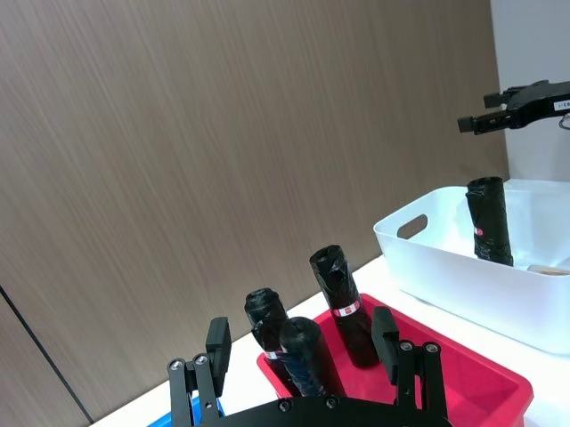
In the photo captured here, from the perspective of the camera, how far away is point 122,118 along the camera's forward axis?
0.469 metres

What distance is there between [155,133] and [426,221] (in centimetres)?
55.3

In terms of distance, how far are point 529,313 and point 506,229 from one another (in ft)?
0.351

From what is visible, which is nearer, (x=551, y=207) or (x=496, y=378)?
(x=496, y=378)

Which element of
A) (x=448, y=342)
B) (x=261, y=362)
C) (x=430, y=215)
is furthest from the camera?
(x=430, y=215)

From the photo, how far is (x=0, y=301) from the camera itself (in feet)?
1.428

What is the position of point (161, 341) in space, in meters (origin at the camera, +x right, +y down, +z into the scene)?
(-0.191, 0.204, 0.534)

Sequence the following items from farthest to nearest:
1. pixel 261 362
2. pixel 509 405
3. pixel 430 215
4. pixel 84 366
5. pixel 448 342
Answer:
pixel 430 215
pixel 84 366
pixel 261 362
pixel 448 342
pixel 509 405

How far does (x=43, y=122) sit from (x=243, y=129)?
262 millimetres

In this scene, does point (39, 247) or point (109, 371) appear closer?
point (39, 247)

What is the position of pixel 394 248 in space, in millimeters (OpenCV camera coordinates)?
(163, 61, 526)

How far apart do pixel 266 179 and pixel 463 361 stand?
1.209ft

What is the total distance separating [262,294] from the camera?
382 millimetres

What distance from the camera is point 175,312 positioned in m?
0.537

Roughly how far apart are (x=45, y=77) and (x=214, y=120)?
213 millimetres

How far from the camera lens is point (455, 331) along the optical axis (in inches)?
18.20

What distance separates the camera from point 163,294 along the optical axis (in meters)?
0.526

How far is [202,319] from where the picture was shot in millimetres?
559

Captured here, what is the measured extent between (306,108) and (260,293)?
0.336 metres

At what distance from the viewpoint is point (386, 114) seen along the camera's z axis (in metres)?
0.662

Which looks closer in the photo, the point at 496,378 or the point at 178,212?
the point at 496,378

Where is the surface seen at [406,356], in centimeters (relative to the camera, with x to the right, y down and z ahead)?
(5.5, 6.8, 16.0)

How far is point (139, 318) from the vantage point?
51.4cm
